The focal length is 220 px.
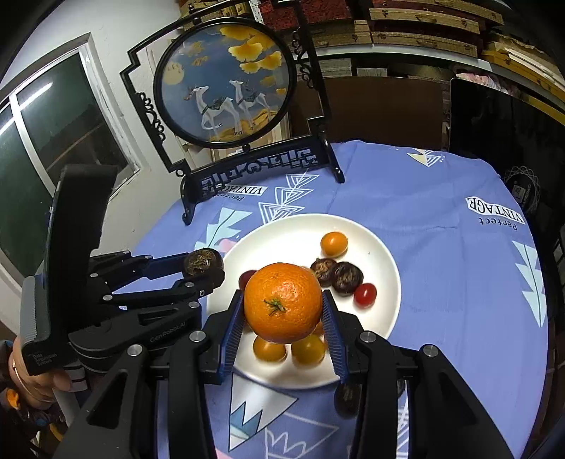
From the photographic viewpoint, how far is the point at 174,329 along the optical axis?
0.104m

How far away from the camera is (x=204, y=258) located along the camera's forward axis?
0.624 feet

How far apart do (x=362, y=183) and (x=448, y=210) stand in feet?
0.614

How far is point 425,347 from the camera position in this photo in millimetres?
62

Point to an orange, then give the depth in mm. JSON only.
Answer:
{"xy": [283, 303], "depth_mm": 97}

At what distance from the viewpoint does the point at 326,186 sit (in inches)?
17.80

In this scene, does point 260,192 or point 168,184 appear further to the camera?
point 168,184

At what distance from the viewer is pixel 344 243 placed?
0.970 feet

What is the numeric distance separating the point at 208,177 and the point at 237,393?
45.9 cm

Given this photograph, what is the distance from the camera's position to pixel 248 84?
1.147ft

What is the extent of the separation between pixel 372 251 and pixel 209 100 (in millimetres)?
421

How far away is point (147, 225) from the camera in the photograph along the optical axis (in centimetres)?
118.5

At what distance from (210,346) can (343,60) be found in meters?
1.219

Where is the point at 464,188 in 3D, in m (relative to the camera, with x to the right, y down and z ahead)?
(0.375, -0.108, 0.327)

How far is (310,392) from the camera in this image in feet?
0.658

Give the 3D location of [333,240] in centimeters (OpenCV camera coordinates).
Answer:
(6.9, 0.1, 29.5)

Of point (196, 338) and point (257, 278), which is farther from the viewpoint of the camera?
point (257, 278)

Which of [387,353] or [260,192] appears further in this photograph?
[260,192]
